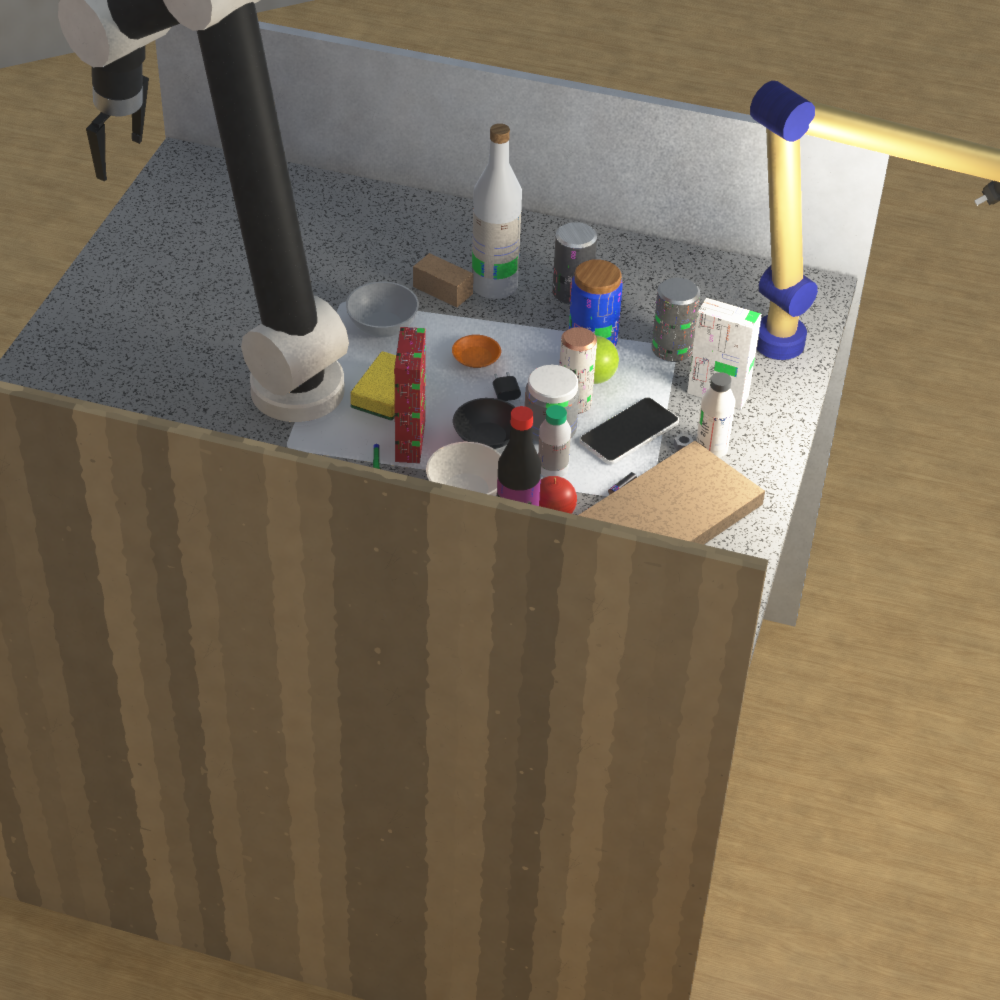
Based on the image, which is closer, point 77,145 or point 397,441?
point 397,441

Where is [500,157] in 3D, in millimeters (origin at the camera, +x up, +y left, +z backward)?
(527, -1, -3069)

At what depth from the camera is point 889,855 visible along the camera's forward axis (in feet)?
11.626

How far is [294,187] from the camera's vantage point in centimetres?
343.5

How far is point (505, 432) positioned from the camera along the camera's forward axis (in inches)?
118.09

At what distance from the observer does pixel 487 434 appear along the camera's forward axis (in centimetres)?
299.5

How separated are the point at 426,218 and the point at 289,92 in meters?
0.322

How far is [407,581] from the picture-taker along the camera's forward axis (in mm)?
2562

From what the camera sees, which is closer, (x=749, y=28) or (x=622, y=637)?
(x=622, y=637)

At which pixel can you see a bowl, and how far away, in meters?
(465, 467), 2.934 meters

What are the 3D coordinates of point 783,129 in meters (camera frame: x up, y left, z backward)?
(0.516, -0.395, -2.777)

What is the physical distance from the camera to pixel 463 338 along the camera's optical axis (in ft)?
10.284

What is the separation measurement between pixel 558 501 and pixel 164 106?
118.1 centimetres

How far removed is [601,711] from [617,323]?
2.431ft

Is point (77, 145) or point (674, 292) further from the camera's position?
point (77, 145)

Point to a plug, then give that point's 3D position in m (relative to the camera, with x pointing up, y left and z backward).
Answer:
(506, 387), at (0.172, -0.010, -3.045)

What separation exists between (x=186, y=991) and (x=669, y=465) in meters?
1.219

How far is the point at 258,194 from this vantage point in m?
2.789

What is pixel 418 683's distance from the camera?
2697 millimetres
